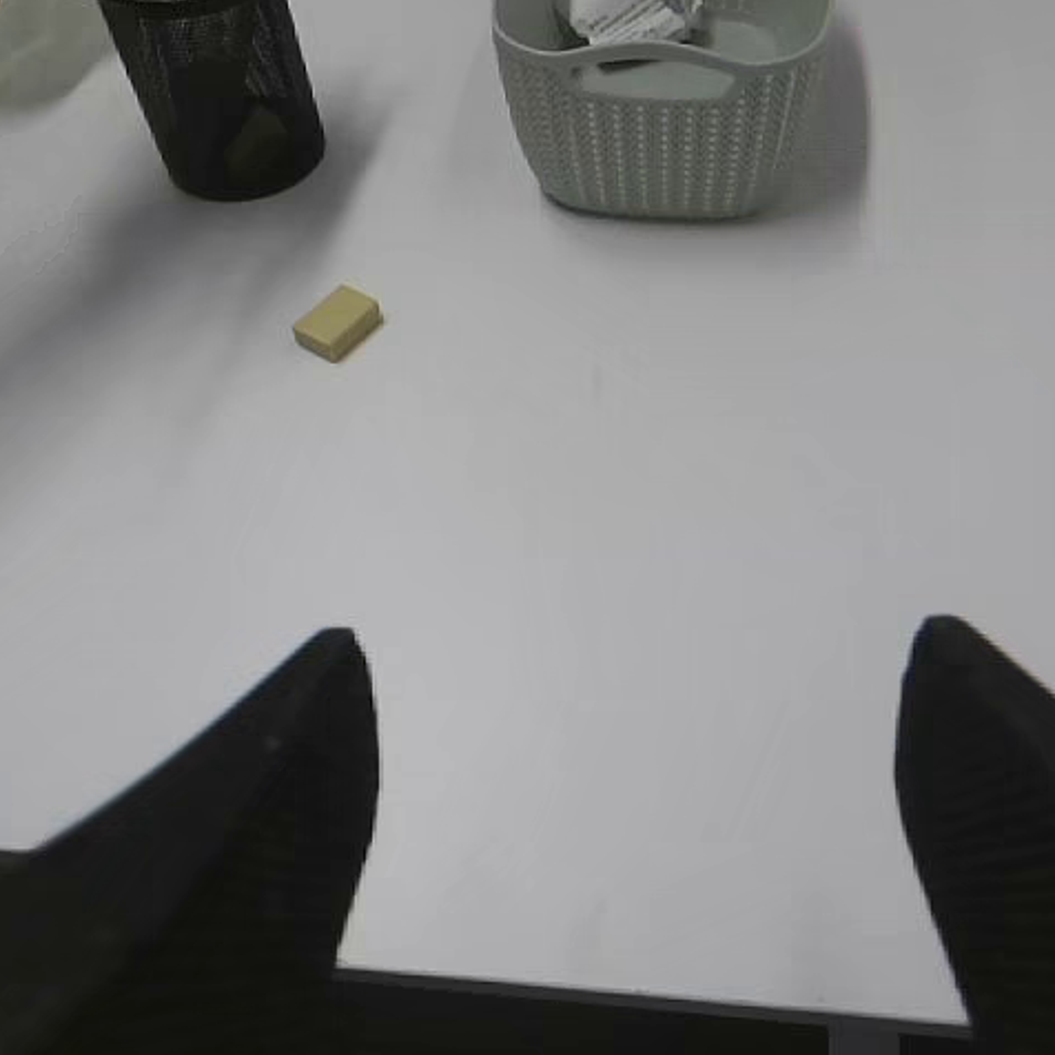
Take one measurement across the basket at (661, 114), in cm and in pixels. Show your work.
True span ≈ 13.3 cm
Opposite edges: (508, 106), (810, 106)
Span in pixels = 810 - 508 = 302 px
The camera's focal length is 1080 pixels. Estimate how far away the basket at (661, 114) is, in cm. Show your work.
Depth = focal length × true span / span in pixels = 1080 × 13.3 / 302 = 47.6 cm
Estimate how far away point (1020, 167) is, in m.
0.540
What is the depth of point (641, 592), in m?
0.394
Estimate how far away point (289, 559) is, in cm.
40.4
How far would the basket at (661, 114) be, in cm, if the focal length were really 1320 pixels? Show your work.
Depth = focal length × true span / span in pixels = 1320 × 13.3 / 302 = 58.1 cm
